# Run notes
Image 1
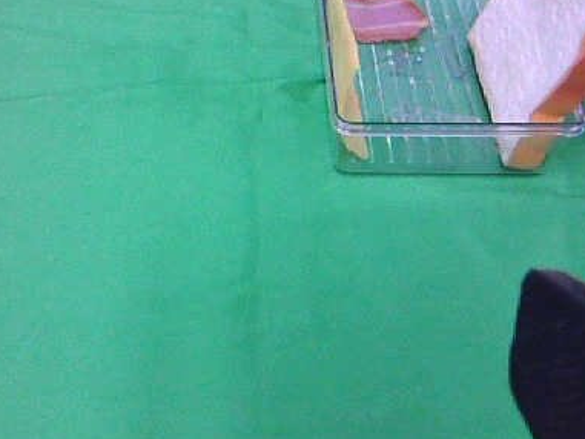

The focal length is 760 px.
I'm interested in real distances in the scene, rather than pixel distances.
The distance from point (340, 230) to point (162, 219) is ten centimetres.
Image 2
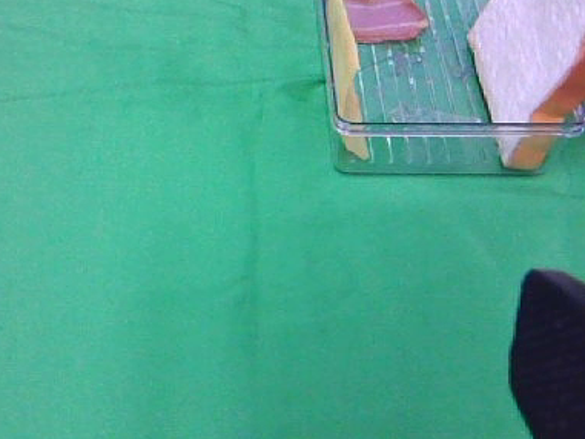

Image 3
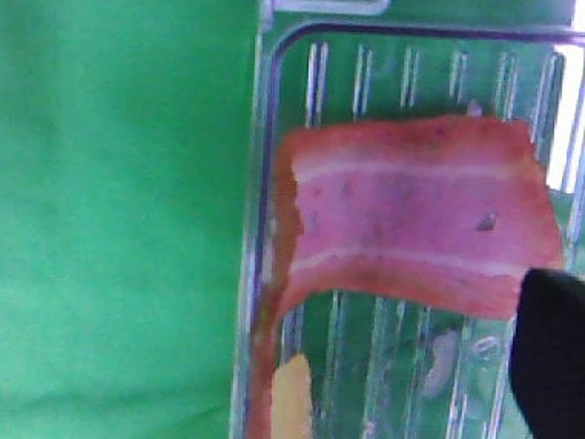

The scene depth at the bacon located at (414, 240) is nineteen centimetres.
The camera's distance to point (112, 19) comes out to seventeen centimetres.
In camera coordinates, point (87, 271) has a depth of nineteen centimetres.
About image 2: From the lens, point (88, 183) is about forty-three centimetres away.
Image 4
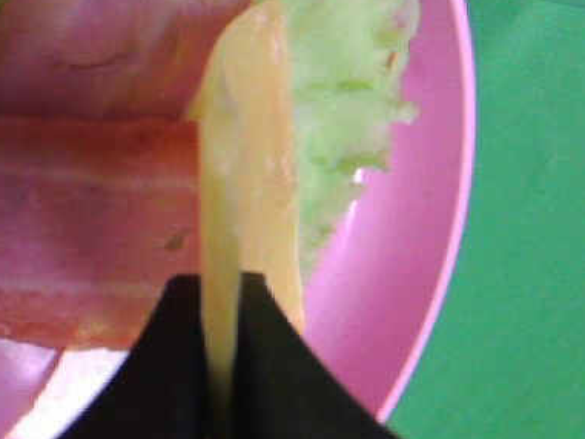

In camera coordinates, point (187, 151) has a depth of fifteen centimetres.
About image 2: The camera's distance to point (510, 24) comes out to forty-five centimetres.
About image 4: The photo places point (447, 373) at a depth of twenty-six centimetres.
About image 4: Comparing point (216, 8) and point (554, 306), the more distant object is point (554, 306).
